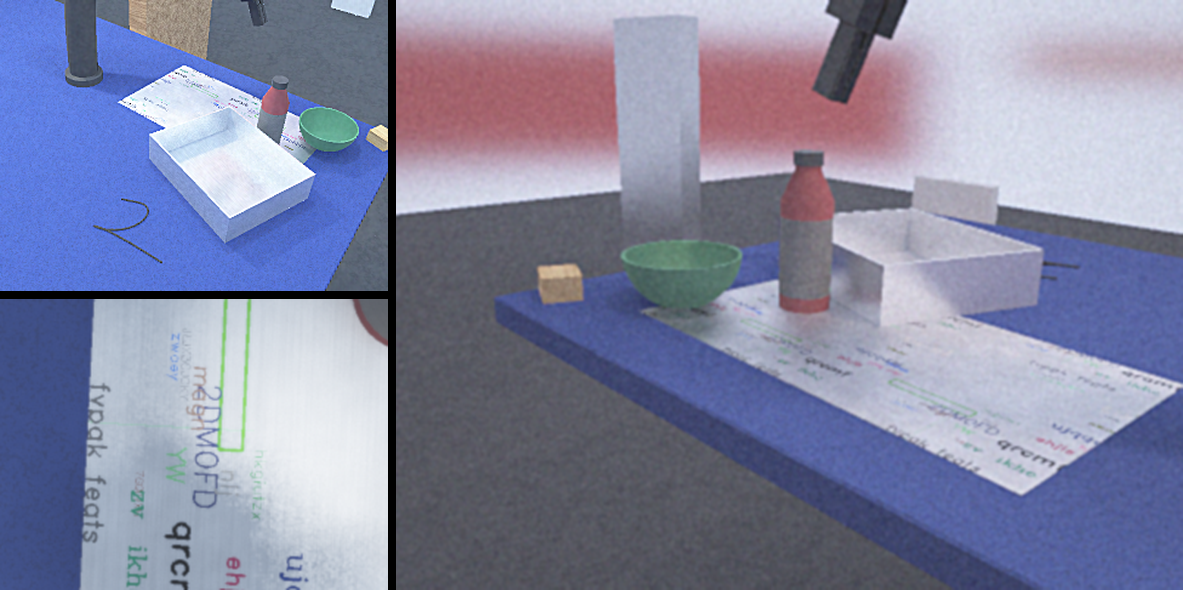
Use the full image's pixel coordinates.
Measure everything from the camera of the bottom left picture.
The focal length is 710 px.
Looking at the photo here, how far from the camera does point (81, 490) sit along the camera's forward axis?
324 mm

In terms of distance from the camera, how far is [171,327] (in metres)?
0.316

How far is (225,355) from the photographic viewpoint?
315 millimetres

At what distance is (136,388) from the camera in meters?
0.319

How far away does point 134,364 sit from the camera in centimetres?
31.8
